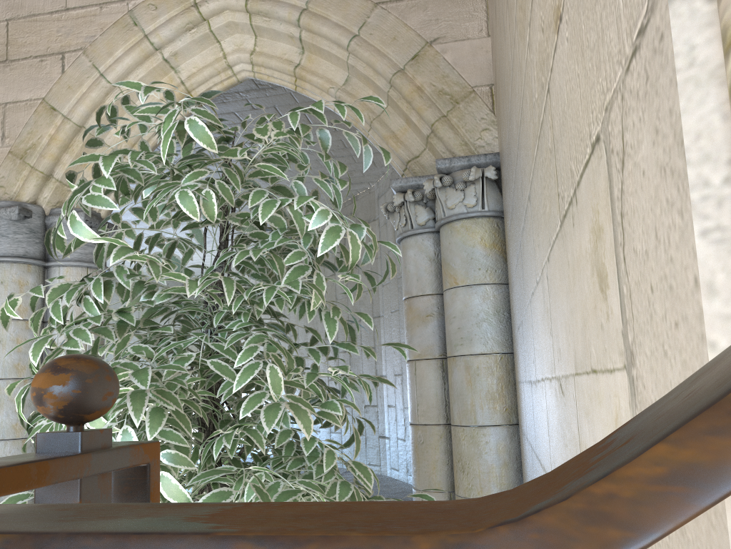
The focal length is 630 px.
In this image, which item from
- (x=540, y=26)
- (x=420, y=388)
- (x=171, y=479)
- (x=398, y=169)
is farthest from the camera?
(x=398, y=169)

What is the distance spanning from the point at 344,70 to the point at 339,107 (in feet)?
4.84

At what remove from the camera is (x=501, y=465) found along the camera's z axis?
6.65 ft

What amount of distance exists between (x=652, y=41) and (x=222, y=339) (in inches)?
33.1

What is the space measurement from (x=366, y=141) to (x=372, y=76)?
50.0 inches

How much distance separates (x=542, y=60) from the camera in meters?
0.62

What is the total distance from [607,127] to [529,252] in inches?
27.0

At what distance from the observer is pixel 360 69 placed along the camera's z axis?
2.43 m

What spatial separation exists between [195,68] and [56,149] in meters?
0.66

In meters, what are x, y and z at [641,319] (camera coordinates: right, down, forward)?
(0.13, 0.01, 0.29)

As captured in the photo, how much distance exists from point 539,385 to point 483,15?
1.75 m

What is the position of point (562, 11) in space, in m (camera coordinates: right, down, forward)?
(0.15, -0.22, 0.47)

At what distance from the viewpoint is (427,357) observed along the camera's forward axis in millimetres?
2272

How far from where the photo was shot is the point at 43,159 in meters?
2.57

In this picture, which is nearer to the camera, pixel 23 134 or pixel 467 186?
pixel 467 186

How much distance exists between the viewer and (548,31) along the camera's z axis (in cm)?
56

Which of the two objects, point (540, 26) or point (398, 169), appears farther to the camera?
point (398, 169)

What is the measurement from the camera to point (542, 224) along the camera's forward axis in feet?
2.47

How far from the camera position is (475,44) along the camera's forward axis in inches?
89.6

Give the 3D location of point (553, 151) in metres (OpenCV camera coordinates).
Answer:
(0.17, -0.14, 0.59)

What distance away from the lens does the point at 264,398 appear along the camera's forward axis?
0.89 m

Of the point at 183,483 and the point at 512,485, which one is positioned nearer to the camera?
the point at 183,483

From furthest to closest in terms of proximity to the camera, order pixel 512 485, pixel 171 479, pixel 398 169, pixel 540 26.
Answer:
1. pixel 398 169
2. pixel 512 485
3. pixel 171 479
4. pixel 540 26
